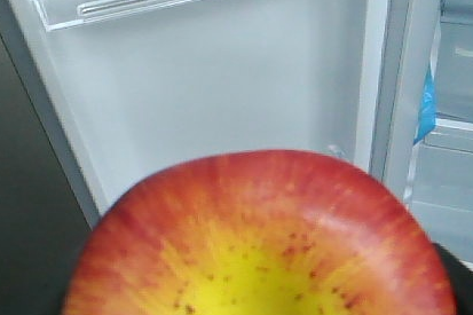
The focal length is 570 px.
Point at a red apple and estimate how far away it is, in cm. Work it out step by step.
Location: (257, 308)
Endpoints: (68, 291), (451, 291)
Size in the image = 451 - 68 = 383 px
Physical size: about 6.0 cm
Depth = focal length * physical size / size in the image = 570 * 6.0 / 383 = 8.9 cm
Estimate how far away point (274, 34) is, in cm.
53.5
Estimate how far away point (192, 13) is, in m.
0.49
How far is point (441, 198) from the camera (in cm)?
132.5
